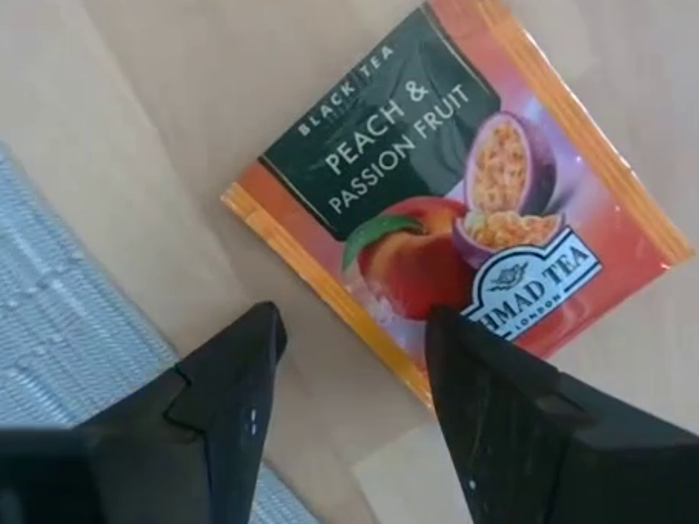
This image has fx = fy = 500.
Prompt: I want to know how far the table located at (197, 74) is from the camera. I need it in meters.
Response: 0.086 metres.

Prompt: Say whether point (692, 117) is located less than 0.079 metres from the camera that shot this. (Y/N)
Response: N.

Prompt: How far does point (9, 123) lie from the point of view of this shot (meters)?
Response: 0.082 metres.

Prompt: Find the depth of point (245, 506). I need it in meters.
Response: 0.081 metres.

